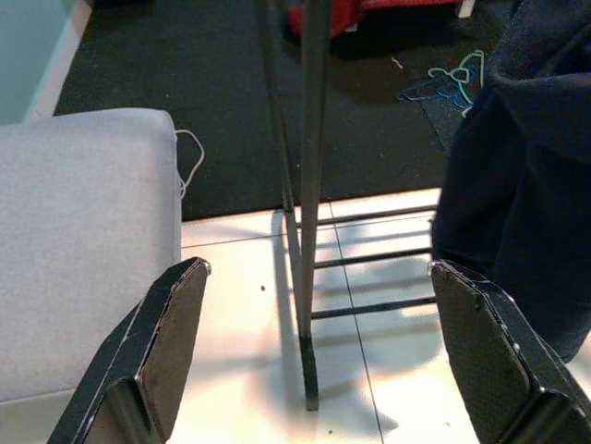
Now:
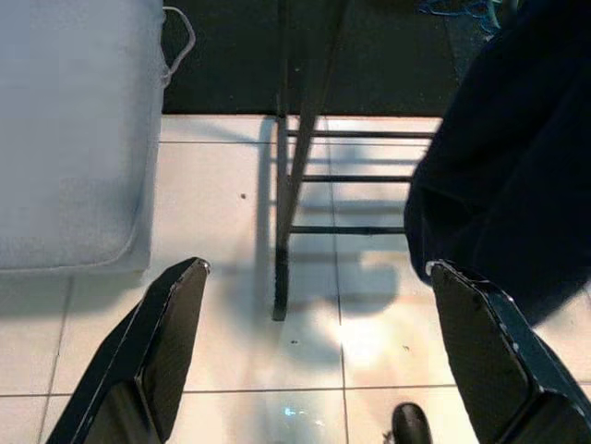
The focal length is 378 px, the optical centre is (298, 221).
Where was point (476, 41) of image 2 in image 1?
[453, 116]
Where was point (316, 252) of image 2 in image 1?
[339, 334]
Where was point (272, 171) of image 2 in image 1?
[287, 261]
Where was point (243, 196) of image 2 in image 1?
[262, 288]
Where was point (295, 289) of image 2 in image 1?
[324, 375]
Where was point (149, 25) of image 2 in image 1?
[167, 156]
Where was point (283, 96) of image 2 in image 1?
[288, 190]
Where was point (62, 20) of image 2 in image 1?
[97, 164]
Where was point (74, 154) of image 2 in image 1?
[112, 276]
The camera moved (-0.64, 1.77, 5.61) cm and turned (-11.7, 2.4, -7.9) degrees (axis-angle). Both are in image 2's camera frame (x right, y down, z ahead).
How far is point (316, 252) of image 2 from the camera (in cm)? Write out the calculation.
In image 1: (339, 334)
Lens distortion: small
Without the rotation = (339, 334) rotated by (11.7, -2.4, 7.9) degrees = (312, 257)
Parallax in y = 257 - 252 = 5 px, too small to triangulate
Depth: about 84.5 cm
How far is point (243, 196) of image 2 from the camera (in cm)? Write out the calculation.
In image 1: (262, 288)
Lens distortion: small
Without the rotation = (262, 288) rotated by (11.7, -2.4, 7.9) degrees = (243, 204)
Parallax in y = 204 - 196 = 8 px, too small to triangulate
Depth: about 88.5 cm
